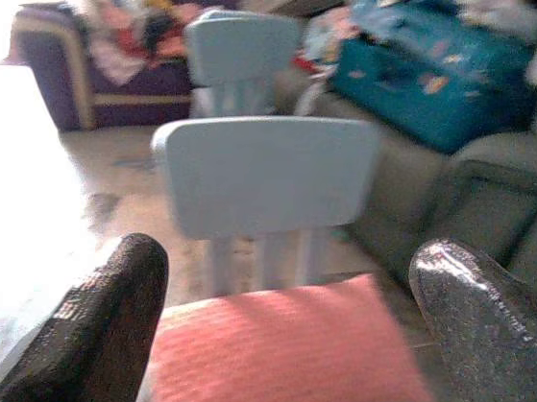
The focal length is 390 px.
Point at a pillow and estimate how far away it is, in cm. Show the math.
Location: (283, 360)
Edges: (153, 391), (402, 331)
Apparent size = sqrt((402 - 153)^2 + (391 - 331)^2) = 256 px
Physical size: about 41.5 cm
Depth = focal length * physical size / apparent size = 390 * 41.5 / 256 = 63.2 cm
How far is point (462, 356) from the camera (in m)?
0.08
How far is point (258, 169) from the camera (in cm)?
61.6
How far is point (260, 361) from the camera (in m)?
0.57
